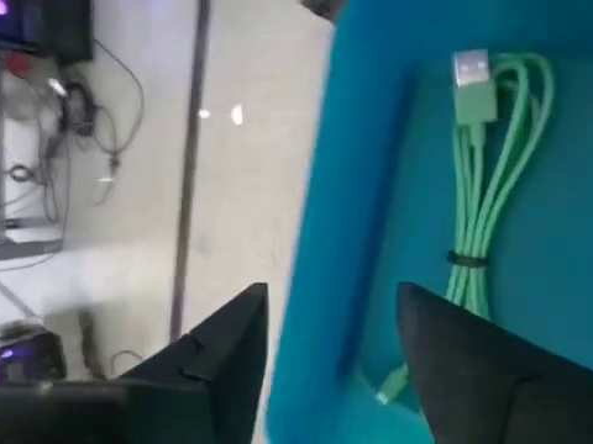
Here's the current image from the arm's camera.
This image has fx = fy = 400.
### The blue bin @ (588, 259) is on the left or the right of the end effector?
right

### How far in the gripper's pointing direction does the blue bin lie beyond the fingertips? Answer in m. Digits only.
0.038

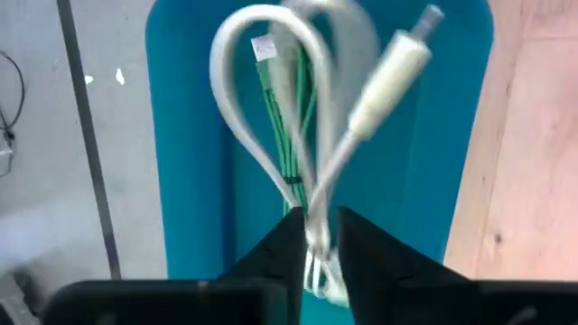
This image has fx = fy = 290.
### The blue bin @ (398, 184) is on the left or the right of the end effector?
right

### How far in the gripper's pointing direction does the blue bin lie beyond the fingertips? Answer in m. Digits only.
0.060

